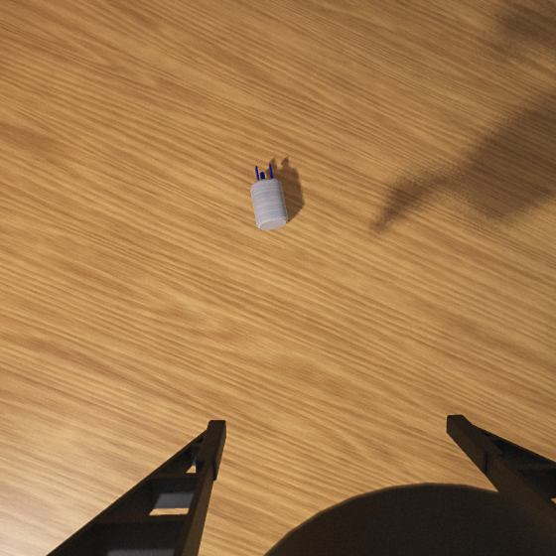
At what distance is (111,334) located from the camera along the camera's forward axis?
273mm

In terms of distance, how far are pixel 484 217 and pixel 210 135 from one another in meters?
0.294

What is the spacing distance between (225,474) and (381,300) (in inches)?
8.00

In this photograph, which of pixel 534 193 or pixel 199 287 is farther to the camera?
pixel 534 193

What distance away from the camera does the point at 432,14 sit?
1.261 feet

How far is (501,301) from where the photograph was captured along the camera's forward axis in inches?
12.87

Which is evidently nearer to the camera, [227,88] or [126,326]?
[126,326]

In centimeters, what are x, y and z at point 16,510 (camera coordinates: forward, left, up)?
(24.2, 19.5, -17.3)

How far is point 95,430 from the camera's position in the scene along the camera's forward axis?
0.847 feet

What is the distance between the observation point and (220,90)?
1.078 ft

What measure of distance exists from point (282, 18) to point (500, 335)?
1.323 ft

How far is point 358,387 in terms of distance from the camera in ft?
0.958

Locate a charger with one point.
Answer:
(268, 202)

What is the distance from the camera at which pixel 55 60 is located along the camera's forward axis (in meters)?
0.311

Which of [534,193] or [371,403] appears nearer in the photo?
[371,403]

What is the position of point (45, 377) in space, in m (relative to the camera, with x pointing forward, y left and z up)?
(0.260, 0.187, -0.080)

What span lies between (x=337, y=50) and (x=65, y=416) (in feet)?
1.445

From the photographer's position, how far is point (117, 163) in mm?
301
